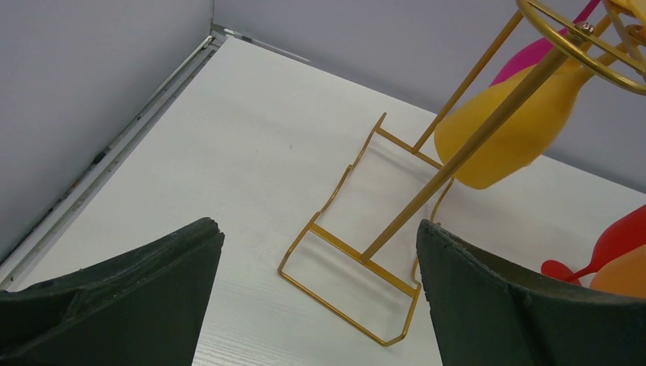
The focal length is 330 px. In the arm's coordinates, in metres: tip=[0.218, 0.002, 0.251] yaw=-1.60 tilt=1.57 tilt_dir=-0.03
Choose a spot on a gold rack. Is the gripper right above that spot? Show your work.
Gold rack: pixel (582, 33)
Where the gripper would land: (255, 350)
Gap right in the image ≈ 0.123 m
Gap up in the image ≈ 0.094 m
Image right, in the arm's axes = (cos(yaw), sin(yaw)) = (cos(-1.60), sin(-1.60)) = (-0.029, -1.000)
Image up, in the arm's axes = (-sin(yaw), cos(yaw)) = (1.000, -0.029)
Move = gap right × image right + gap up × image up = 0.123 × (-0.029, -1.000) + 0.094 × (1.000, -0.029) = (0.090, -0.126) m
Target = tip + move = (0.218, 0.002) + (0.090, -0.126) = (0.308, -0.124) m
Distance to move = √(0.090² + (-0.126)²) = 0.155 m
Lined up (within 0.02 m)? 0.155 ≥ 0.02, so no
